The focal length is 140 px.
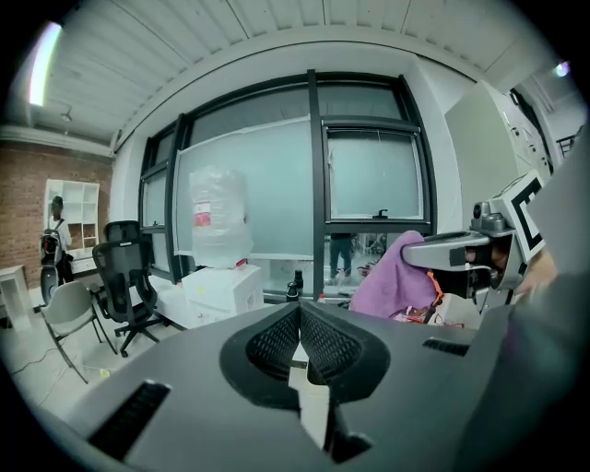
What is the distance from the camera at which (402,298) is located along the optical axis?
142mm

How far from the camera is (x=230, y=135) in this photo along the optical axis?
1.13m

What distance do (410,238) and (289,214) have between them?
38.87 inches

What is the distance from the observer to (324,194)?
953 mm

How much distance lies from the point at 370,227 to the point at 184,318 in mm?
1783

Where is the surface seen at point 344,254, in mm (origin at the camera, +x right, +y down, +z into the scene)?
(376, 152, 1073)

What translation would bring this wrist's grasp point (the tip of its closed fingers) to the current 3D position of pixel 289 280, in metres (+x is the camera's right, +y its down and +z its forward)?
(-0.086, 0.369, 1.159)

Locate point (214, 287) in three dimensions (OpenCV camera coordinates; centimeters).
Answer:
(-32.1, 19.9, 47.4)

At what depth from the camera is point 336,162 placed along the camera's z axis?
976 millimetres

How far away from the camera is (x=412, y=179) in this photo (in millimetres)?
879

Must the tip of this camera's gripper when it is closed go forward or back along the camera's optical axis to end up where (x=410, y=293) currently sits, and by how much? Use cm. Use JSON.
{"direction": "forward", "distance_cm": 2.3}

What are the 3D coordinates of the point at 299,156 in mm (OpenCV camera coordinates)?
(15, -641, 1028)

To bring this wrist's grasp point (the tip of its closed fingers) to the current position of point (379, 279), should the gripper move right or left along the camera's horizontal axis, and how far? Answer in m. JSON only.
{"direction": "right", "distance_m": 0.099}

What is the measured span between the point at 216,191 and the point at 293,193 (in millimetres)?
671

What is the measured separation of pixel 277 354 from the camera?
0.07 metres

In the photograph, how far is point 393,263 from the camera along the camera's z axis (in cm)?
15.4

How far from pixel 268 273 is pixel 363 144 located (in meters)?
1.40

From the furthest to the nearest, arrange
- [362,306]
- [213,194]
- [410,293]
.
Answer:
[213,194] > [362,306] > [410,293]

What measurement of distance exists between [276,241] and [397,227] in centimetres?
95.0

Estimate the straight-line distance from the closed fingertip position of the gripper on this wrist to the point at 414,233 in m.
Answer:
0.16

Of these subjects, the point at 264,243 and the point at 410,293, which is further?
the point at 264,243

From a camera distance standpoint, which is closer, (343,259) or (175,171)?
(343,259)

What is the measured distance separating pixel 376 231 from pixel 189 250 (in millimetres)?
1851

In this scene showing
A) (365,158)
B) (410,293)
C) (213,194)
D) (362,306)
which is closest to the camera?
(410,293)

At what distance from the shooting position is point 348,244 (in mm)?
1052

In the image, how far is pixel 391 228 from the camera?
895 mm

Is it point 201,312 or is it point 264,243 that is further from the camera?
point 264,243
